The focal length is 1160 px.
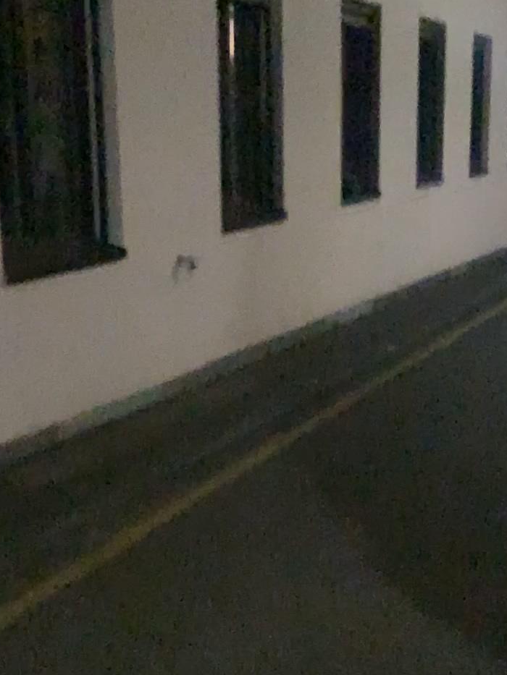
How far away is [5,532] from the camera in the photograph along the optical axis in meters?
4.63

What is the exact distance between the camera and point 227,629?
3727mm

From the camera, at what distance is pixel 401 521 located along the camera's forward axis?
4722 millimetres

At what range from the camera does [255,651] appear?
11.6 feet

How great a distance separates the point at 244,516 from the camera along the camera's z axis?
16.0ft
